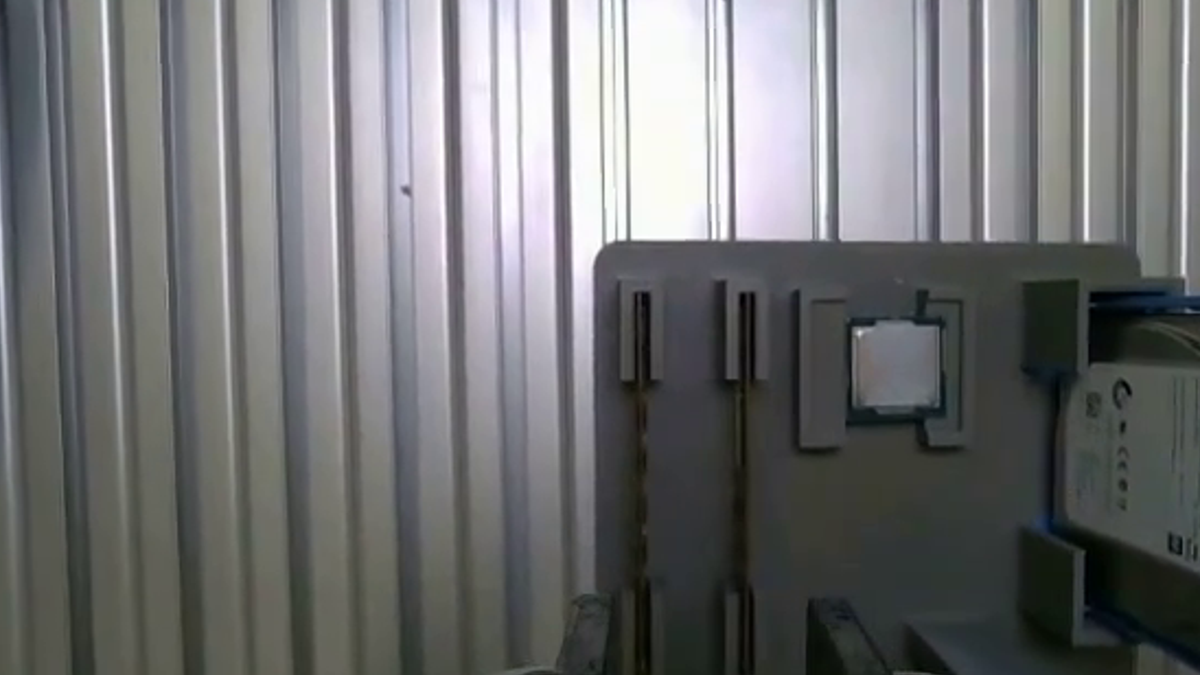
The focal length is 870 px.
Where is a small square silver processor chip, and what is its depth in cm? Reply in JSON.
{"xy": [896, 353], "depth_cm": 30.8}
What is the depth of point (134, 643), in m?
0.316
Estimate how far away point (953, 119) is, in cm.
32.5
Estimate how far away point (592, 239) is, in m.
0.319
